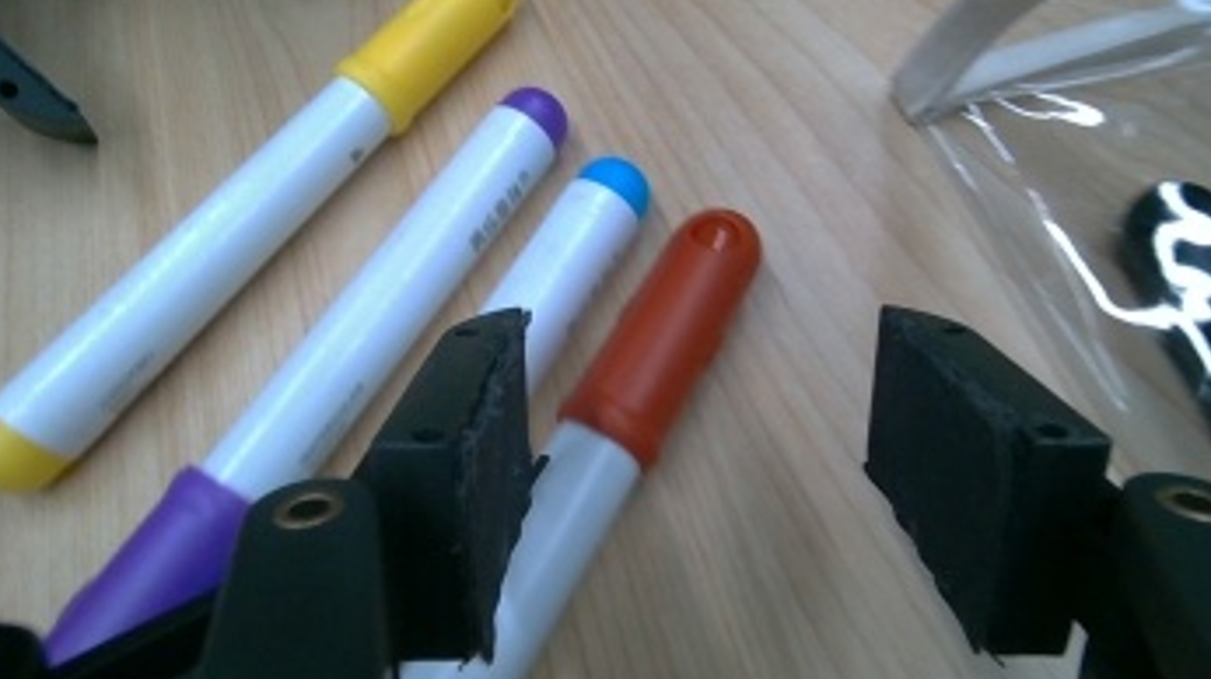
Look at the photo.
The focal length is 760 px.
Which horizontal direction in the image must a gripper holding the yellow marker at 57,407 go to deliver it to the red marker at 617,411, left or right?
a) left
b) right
b) right

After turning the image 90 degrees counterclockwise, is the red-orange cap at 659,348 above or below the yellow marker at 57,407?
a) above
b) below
a) above

